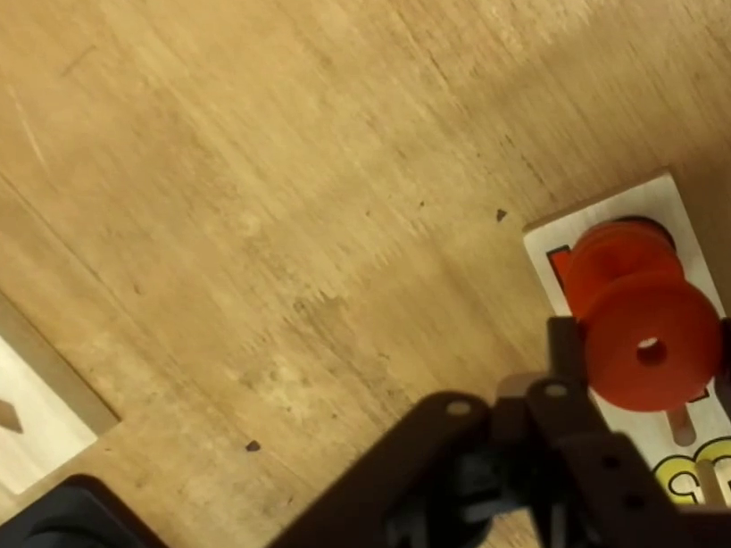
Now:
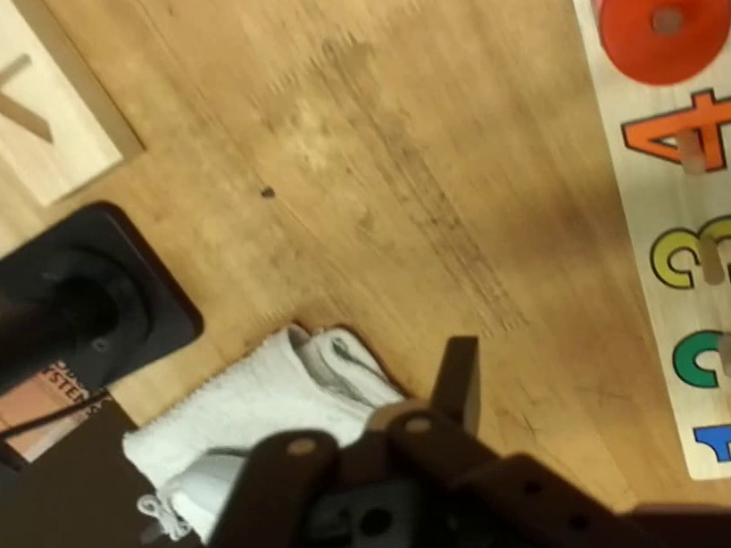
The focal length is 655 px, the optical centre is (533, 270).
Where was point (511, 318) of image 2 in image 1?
[517, 534]
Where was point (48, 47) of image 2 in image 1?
[10, 342]
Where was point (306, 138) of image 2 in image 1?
[287, 391]
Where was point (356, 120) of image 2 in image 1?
[336, 369]
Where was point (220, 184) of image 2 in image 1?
[201, 443]
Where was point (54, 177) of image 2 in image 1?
[27, 465]
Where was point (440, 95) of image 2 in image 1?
[418, 336]
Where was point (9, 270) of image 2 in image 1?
out of view
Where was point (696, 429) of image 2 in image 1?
out of view
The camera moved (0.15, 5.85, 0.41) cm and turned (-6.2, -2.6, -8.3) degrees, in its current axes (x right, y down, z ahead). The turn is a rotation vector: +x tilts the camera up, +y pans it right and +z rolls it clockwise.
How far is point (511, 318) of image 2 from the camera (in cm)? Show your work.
Match in image 1: (517, 534)
Lens distortion: small
Corrected for the turn = (517, 534) rotated by (6.2, 2.6, 8.3) degrees = (515, 452)
Parallax in y = 452 - 318 = 134 px
Pixels from centre = 452 - 270 = 182 px
Depth = (focal length × move down - pixels from centre × move ahead) / parallax = (655 × 5.85 - 182 × 0.41) / 134 = (3831.75 - 74.62) / 134 = 3757.13 / 134 = 28.0 cm
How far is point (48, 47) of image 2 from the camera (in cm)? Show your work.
Match in image 1: (10, 342)
Lens distortion: small
Corrected for the turn = (10, 342) rotated by (6.2, 2.6, 8.3) degrees = (57, 198)
Parallax in y = 198 - 47 = 151 px
Pixels from centre = 198 - 270 = -72 px
Depth = (focal length × move down - pixels from centre × move ahead) / parallax = (655 × 5.85 - (-72) × 0.41) / 151 = (3831.75 - (-29.52)) / 151 = 3861.27 / 151 = 25.6 cm
